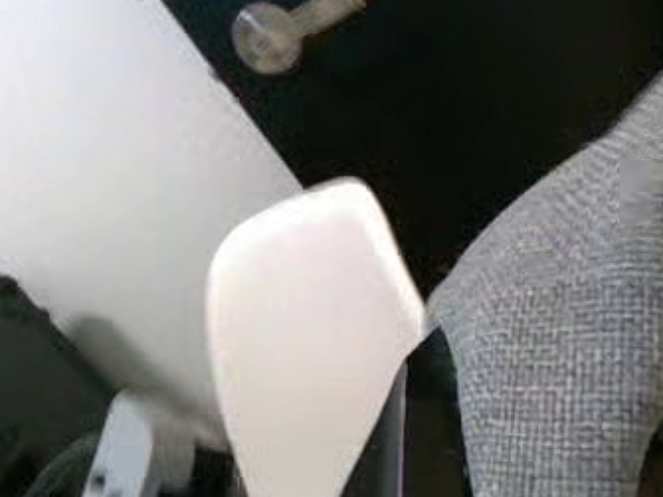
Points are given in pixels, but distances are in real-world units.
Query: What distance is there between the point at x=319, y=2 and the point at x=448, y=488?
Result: 808 millimeters
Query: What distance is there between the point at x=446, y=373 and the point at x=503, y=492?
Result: 18 millimeters
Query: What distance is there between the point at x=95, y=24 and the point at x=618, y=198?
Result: 877 millimeters
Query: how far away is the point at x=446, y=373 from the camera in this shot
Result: 84 millimeters
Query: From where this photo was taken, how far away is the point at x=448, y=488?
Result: 72 millimeters
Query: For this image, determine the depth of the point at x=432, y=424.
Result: 79 millimeters
